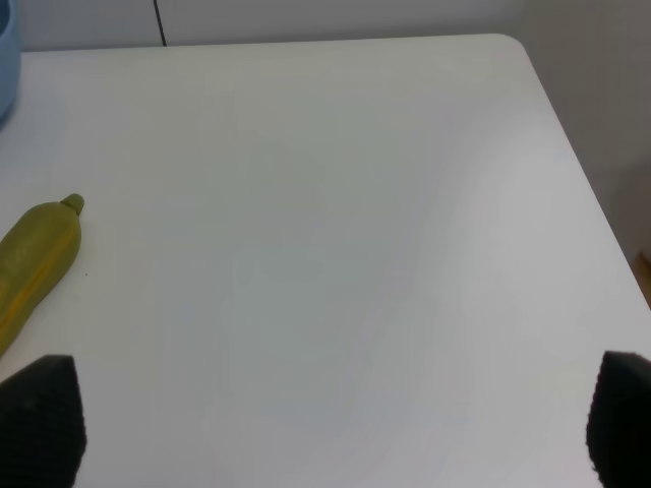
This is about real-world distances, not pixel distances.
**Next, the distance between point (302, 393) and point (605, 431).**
About 31.9 cm.

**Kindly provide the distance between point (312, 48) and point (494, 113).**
About 21.6 cm.

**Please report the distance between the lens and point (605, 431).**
About 11.7 cm.

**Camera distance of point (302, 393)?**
About 42.2 cm.

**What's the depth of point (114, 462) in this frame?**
About 39.0 cm.

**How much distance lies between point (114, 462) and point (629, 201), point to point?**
About 102.1 cm.

